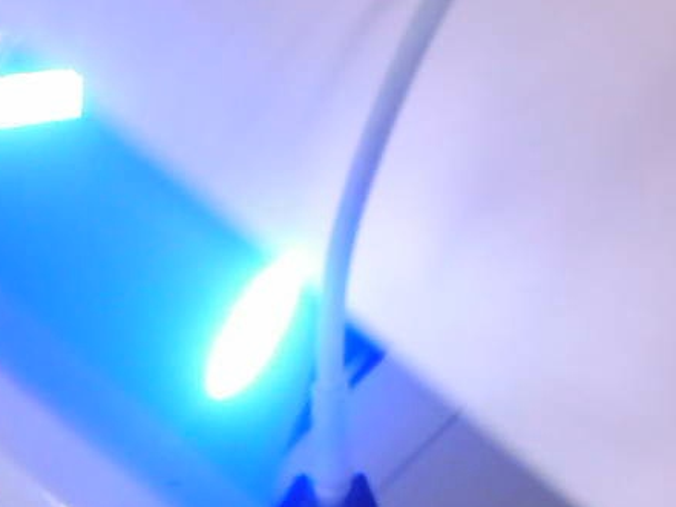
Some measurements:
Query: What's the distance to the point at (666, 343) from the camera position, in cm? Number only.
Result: 14.3
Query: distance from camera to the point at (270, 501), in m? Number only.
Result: 0.208
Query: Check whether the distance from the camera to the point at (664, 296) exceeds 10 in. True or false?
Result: False
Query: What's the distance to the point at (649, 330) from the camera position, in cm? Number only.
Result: 14.3
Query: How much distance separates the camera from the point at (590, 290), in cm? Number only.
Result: 14.1
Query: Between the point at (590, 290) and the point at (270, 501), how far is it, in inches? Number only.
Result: 4.6
